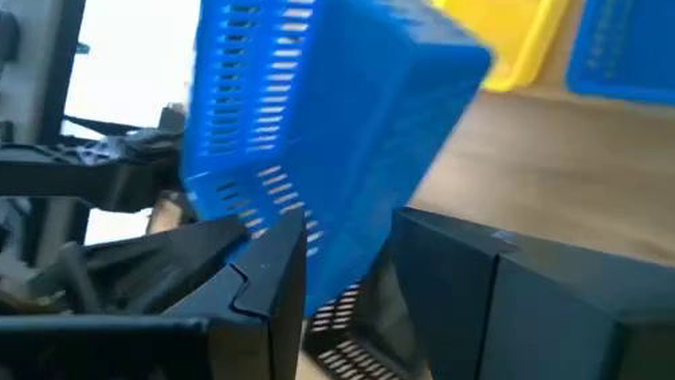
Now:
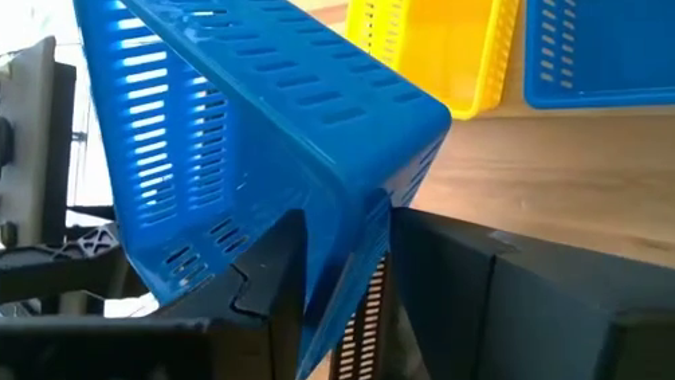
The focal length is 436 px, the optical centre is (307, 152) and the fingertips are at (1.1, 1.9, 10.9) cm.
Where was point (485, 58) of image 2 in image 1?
[534, 30]
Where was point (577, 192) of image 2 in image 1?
[584, 184]
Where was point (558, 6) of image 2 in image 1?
out of view
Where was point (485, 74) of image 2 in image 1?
[530, 47]
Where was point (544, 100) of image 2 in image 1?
[584, 84]
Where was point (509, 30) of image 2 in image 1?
[561, 8]
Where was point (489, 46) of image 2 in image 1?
[539, 19]
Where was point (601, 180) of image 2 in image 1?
[610, 175]
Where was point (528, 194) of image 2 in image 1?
[537, 178]
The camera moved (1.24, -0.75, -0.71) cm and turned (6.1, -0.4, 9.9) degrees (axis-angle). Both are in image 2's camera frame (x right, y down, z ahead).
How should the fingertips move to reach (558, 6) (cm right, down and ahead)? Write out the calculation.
Match in image 1: out of view, so can't triangulate
Depth ≈ 27.8 cm
Right of the camera ≈ 16.2 cm
Down from the camera ≈ -9.4 cm
From the fingertips = (right, down, depth) − fingertips = (16.2, -9.4, 27.8) − (1.1, 1.9, 10.9) = (15.1, -11.3, 16.9) cm
Would the fingertips close on that exact spot? no
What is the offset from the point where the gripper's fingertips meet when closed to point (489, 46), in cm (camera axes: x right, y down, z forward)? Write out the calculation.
Match in image 1: (539, 19)
Lens distortion: small, but the point shifts too little to triangulate reliably
Depth ≈ 29.4 cm
Right of the camera = (x − centre x) × depth ÷ focal length = (489 − 307) × 29.4 ÷ 436 = 12.3 cm
Down from the camera = (y − centre y) × depth ÷ focal length = (46 − 152) × 29.4 ÷ 436 = -7.1 cm
From the fingertips = (right, down, depth) − fingertips = (12.3, -7.1, 29.4) − (1.1, 1.9, 10.9) = (11.2, -9.0, 18.5) cm
Would the fingertips close on that exact spot? no
